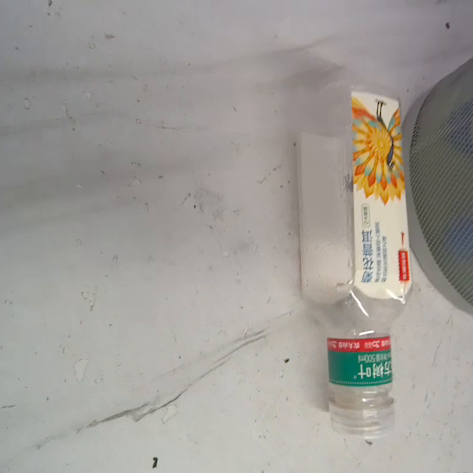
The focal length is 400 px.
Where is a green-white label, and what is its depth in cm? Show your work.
Pixel: (356, 360)
Edges: (328, 363), (391, 361)
Size in pixels = √((391 - 328)² + (363 - 361)²) = 63 px
Actual size ≈ 3.8 cm
Depth = focal length · actual size / size in pixels = 400 · 3.8 / 63 = 24.1 cm
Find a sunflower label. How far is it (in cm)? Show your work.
Pixel: (376, 119)
Edges: (377, 95), (382, 298)
Size in pixels = √((382 - 377)² + (298 - 95)²) = 203 px
Actual size ≈ 11.5 cm
Depth = focal length · actual size / size in pixels = 400 · 11.5 / 203 = 22.7 cm
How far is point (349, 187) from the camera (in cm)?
23.7
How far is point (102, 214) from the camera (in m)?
0.236
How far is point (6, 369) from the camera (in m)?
0.208
